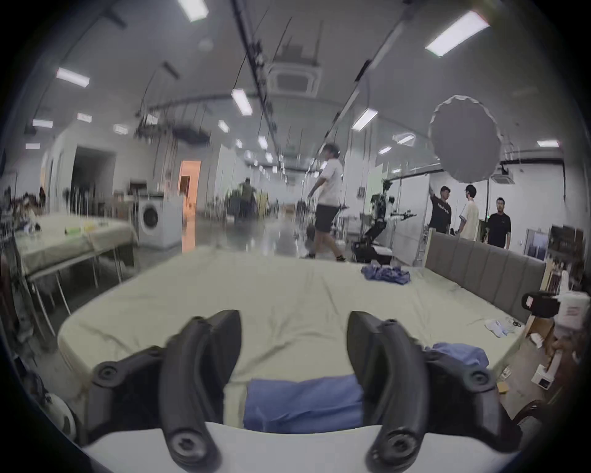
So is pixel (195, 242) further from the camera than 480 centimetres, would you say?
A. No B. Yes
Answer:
A
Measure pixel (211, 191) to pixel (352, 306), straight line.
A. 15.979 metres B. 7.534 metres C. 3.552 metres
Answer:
B
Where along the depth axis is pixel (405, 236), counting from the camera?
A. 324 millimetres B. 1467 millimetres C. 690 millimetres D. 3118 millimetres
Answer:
D
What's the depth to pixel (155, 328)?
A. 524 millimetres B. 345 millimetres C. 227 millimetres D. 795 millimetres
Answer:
B
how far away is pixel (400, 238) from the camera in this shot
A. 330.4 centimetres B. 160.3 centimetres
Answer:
A
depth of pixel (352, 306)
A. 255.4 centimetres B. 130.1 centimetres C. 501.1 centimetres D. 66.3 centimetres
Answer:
D
